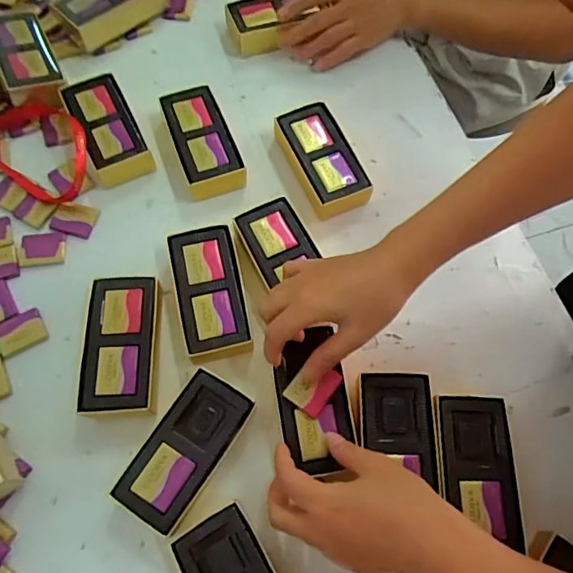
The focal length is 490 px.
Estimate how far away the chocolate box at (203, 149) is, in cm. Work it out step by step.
Opposite edges: (185, 90), (222, 194)
Physical span ≈ 11.2 cm
Span in pixels = √((222 − 185)² + (194 − 90)²) = 110 px
Distance from the camera = focal length × physical span ÷ span in pixels = 490 × 11.2 ÷ 110 = 49.9 cm
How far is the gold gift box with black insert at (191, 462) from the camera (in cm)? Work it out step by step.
Opposite edges: (230, 384), (139, 519)
Physical span ≈ 12.7 cm
Span in pixels = √((230 − 139)² + (519 − 384)²) = 163 px
Distance from the camera = focal length × physical span ÷ span in pixels = 490 × 12.7 ÷ 163 = 38.2 cm
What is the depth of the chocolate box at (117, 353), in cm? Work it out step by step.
Opposite edges: (123, 276), (113, 413)
Physical span ≈ 11.5 cm
Span in pixels = √((123 − 113)² + (413 − 276)²) = 137 px
Distance from the camera = focal length × physical span ÷ span in pixels = 490 × 11.5 ÷ 137 = 41.1 cm
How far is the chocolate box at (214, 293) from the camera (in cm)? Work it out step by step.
Opposite edges: (199, 228), (220, 353)
Physical span ≈ 11.2 cm
Span in pixels = √((220 − 199)² + (353 − 228)²) = 127 px
Distance from the camera = focal length × physical span ÷ span in pixels = 490 × 11.2 ÷ 127 = 43.2 cm
